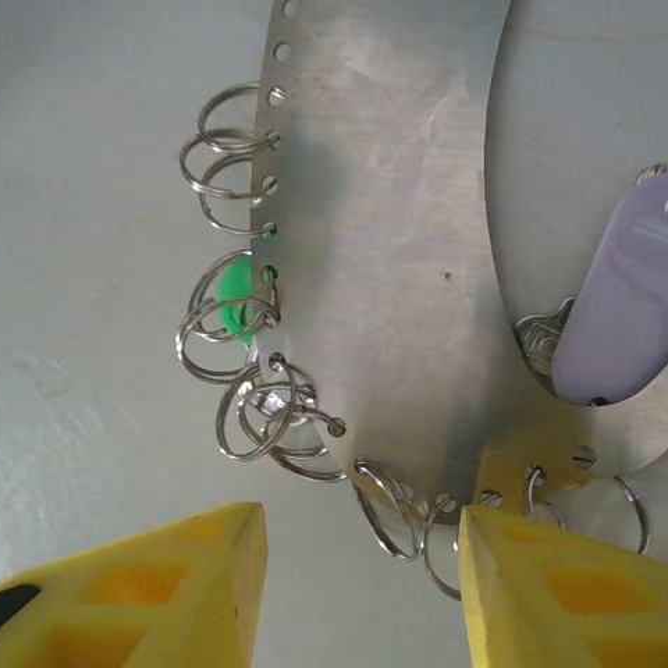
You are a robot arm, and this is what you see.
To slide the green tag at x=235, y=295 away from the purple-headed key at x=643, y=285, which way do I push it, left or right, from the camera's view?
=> left
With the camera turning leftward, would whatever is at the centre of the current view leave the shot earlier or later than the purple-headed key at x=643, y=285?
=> later
